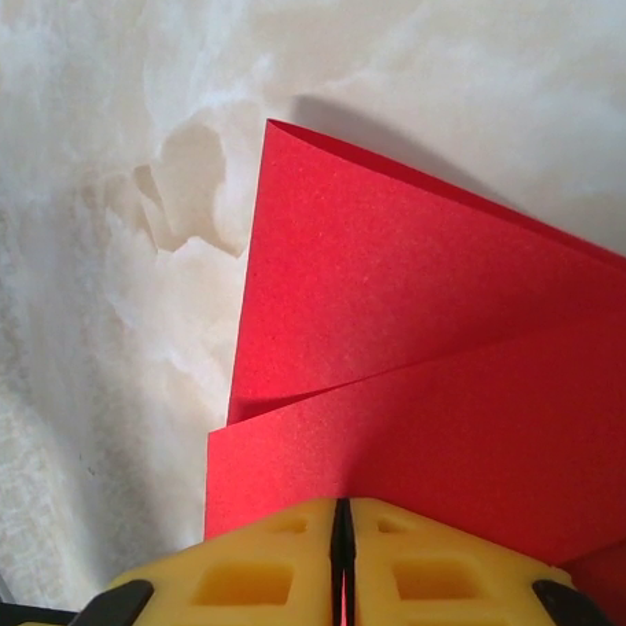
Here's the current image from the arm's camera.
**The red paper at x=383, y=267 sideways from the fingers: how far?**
5 mm to the right

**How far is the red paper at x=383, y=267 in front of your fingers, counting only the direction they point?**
6 mm

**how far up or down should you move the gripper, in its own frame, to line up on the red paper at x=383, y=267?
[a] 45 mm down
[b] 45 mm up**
b

